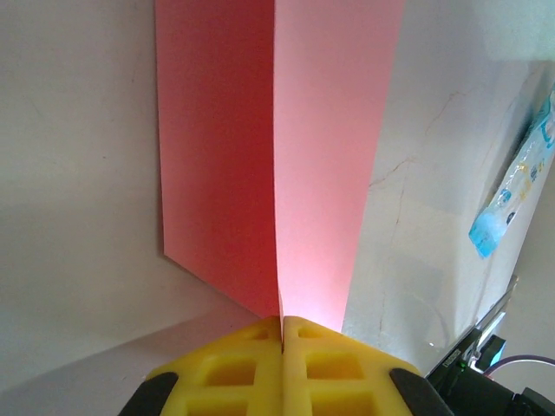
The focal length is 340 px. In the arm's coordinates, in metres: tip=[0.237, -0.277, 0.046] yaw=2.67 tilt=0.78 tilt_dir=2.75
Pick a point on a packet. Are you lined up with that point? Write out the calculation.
Packet: pixel (520, 183)
Spot straight below the gripper: (220, 289)
Offset right in the image ≈ 0.321 m
Offset up in the image ≈ -0.036 m, after correcting for the viewing angle (in raw pixels, the point is above the landing spot)
Image right, in the arm's axes = (cos(yaw), sin(yaw)) = (cos(2.67), sin(2.67)) = (-0.891, 0.454)
Image up, in the arm's axes = (-sin(yaw), cos(yaw)) = (-0.454, -0.891)
Move = offset right * image right + offset up * image up = 0.321 * (-0.891, 0.454) + (-0.036) * (-0.454, -0.891) = (-0.270, 0.178) m
Target = tip + move = (0.237, -0.277) + (-0.270, 0.178) = (-0.033, -0.099) m
Length of the move = sqrt((-0.270)^2 + 0.178^2) = 0.323 m
Lined up (within 0.02 m)? 0.323 >= 0.02, so no
